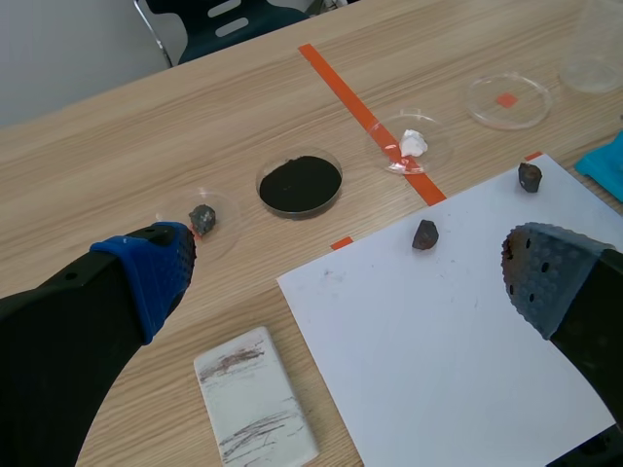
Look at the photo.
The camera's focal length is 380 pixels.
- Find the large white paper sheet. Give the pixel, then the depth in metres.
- x=458, y=350, 0.288 meters
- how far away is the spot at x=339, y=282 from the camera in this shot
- 0.330 meters
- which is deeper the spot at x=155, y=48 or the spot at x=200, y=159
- The spot at x=155, y=48
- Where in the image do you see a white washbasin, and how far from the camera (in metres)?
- Not in this picture
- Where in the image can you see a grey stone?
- x=203, y=218
